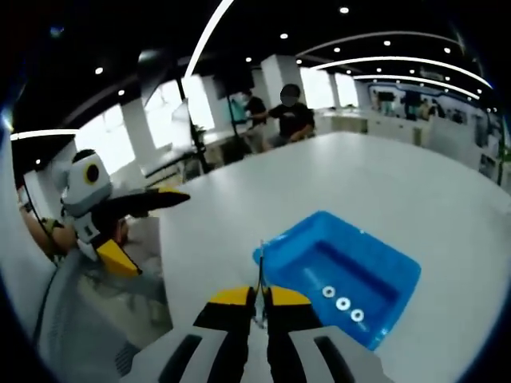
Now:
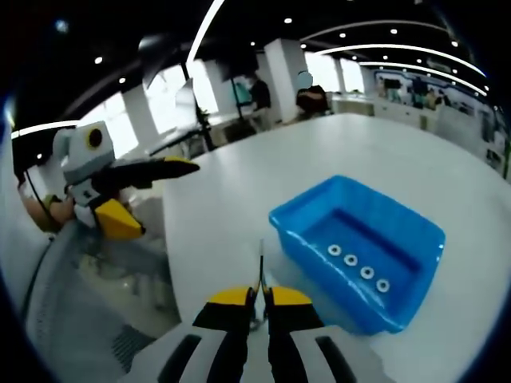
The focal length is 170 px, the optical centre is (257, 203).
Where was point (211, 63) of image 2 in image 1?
[208, 79]
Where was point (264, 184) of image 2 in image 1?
[254, 214]
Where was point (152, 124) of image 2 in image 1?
[149, 138]
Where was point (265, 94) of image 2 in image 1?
[260, 111]
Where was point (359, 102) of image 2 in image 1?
[353, 117]
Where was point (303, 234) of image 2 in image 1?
[286, 267]
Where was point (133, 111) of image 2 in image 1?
[131, 124]
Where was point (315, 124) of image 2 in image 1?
[309, 145]
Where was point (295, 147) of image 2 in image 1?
[286, 172]
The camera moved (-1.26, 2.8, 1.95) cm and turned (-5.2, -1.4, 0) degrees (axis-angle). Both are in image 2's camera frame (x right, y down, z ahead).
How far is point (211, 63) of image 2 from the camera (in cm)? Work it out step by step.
In image 1: (208, 79)
Lens distortion: too large to triangulate
Depth by eye ≈ 289.0 cm
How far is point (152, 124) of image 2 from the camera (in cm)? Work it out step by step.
In image 1: (149, 138)
Lens distortion: too large to triangulate
Depth by eye ≈ 307.2 cm
